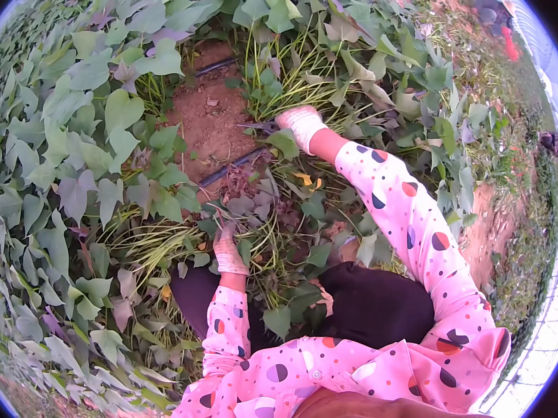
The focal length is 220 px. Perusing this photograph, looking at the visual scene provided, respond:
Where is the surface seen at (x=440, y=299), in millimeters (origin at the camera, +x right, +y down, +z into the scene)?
(179, 100, 170)

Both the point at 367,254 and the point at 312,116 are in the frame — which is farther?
the point at 367,254

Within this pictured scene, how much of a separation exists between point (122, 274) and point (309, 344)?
1.248 feet

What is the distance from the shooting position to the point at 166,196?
333 mm

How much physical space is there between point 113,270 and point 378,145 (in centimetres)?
66.9

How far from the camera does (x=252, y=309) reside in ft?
1.579

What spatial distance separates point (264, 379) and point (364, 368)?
0.523ft

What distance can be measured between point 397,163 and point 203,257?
0.454m

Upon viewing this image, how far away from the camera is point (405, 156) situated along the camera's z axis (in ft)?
1.636

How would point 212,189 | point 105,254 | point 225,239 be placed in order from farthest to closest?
1. point 212,189
2. point 225,239
3. point 105,254

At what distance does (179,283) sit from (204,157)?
0.327 meters

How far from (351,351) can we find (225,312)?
0.279 metres

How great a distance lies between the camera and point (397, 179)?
0.966 ft

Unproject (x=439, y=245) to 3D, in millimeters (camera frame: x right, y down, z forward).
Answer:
(209, 48, 218)

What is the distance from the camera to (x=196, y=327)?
1.402ft

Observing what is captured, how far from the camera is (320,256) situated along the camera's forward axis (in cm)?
48.7

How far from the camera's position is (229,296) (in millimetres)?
404

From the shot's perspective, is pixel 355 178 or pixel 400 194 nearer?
pixel 400 194

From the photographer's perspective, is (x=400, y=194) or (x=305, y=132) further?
(x=305, y=132)

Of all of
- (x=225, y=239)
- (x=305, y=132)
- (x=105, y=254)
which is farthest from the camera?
(x=225, y=239)

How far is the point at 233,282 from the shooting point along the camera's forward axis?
42.1 cm

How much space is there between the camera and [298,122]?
394 millimetres

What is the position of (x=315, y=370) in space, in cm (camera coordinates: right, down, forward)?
(4.8, 20.0, 20.9)
